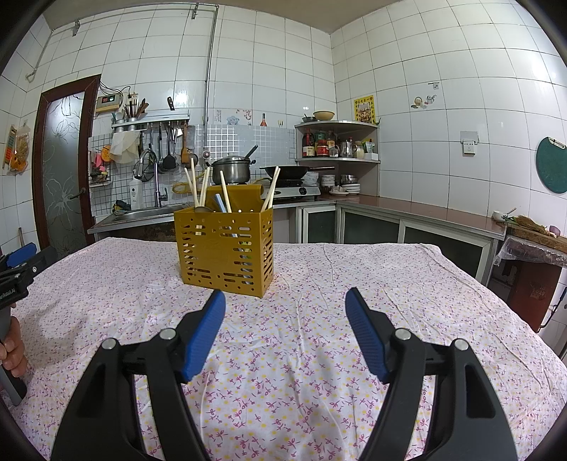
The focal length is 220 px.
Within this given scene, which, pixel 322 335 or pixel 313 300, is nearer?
pixel 322 335

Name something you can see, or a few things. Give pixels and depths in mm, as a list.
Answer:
- mustard-yellow slotted utensil holder [224, 250]: 319 mm

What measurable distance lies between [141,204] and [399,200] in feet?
6.33

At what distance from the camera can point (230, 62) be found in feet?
4.53

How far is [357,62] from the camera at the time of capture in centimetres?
158.9

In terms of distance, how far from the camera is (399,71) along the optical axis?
4.135 ft

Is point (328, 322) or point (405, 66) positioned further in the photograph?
point (405, 66)

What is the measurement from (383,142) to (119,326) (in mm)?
2005

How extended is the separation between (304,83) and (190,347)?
2.28m

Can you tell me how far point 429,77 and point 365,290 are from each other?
1775 millimetres

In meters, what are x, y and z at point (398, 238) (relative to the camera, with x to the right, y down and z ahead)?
(0.621, 0.028, 1.073)

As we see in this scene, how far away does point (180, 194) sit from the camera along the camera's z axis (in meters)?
1.43

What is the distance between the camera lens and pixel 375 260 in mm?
442

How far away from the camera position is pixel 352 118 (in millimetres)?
1859

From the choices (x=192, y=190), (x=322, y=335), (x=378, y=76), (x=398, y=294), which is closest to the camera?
(x=322, y=335)

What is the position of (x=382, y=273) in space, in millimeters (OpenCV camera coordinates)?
(188, 77, 380)

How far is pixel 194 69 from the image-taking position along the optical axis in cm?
126.0

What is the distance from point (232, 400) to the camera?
0.15 m
